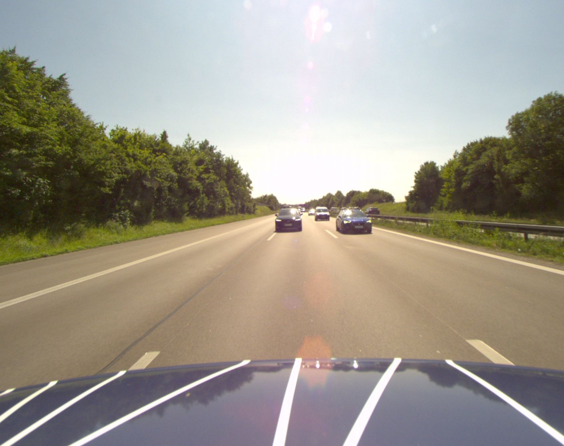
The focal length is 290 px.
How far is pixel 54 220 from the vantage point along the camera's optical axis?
17863mm

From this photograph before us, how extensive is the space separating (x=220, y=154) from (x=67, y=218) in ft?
111

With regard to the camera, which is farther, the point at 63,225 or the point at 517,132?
the point at 517,132

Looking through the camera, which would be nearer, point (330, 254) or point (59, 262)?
point (330, 254)

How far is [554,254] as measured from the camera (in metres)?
7.72

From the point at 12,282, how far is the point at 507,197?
4920cm

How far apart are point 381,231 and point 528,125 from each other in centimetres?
3034

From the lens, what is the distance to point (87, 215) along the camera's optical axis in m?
21.1

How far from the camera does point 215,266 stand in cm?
907

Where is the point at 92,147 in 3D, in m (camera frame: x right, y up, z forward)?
(-11.69, 4.70, 18.77)

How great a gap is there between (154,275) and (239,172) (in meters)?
62.0

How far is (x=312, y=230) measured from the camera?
71.1 ft

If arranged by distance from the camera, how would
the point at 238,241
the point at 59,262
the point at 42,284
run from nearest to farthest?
the point at 42,284 → the point at 59,262 → the point at 238,241

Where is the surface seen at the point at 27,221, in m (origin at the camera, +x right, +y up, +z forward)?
(-12.88, 0.09, 15.76)

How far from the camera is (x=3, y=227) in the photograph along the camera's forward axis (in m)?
14.8

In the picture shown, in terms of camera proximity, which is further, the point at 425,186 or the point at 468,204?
the point at 425,186

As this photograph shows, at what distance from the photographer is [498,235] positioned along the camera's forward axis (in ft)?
34.5

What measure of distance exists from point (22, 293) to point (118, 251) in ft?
23.7

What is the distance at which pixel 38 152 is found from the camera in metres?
15.7

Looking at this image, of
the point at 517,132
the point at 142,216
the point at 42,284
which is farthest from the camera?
the point at 517,132

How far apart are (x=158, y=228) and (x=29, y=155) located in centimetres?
1173

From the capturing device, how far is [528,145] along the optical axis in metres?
33.9

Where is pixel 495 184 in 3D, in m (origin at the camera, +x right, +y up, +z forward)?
(32.54, 5.93, 42.49)
